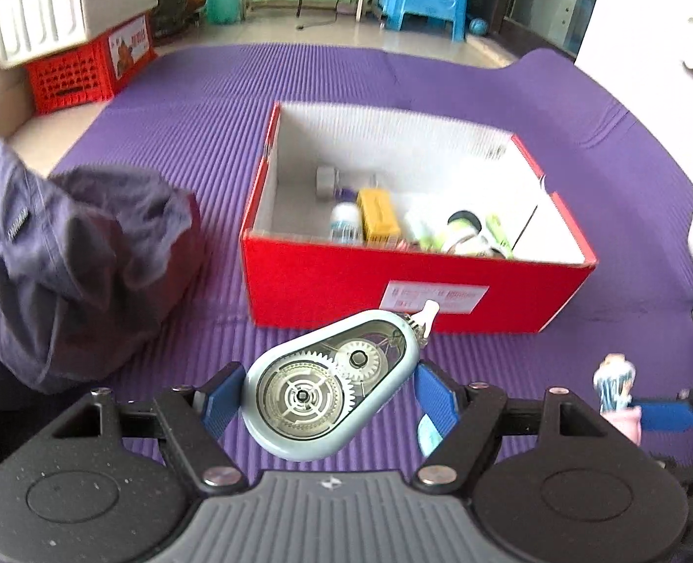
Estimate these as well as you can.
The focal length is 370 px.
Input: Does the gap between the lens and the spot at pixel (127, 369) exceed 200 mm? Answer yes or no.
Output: Yes
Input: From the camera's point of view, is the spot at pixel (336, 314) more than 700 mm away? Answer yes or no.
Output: No
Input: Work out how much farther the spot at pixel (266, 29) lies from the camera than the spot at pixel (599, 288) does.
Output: 628 mm
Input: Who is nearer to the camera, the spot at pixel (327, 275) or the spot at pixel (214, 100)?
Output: The spot at pixel (327, 275)
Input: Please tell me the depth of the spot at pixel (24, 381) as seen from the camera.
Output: 160 mm
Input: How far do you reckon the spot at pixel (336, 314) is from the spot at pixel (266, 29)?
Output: 1172 mm
